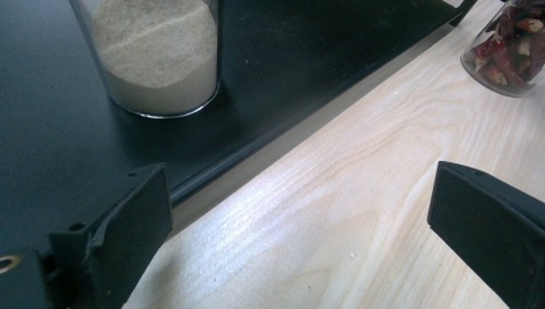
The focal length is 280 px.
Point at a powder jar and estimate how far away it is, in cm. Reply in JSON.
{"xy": [157, 54], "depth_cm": 11.2}
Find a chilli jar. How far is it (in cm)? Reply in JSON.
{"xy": [508, 44], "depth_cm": 21.7}
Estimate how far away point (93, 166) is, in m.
0.118
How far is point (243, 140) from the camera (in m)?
0.139
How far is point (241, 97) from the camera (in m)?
0.157
